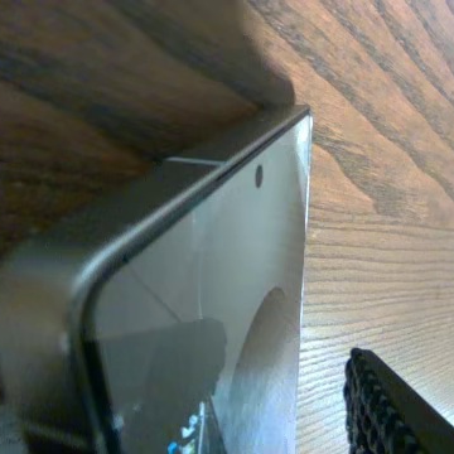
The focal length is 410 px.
how far should the hand go to the side and up or down to be in front of the phone @ [144, 300]
I need it in inches. Just 0.6 inches left and 1.5 inches up.
What's the z-distance of the phone @ [144, 300] from the camera (inches)? 2.2 inches from the camera.
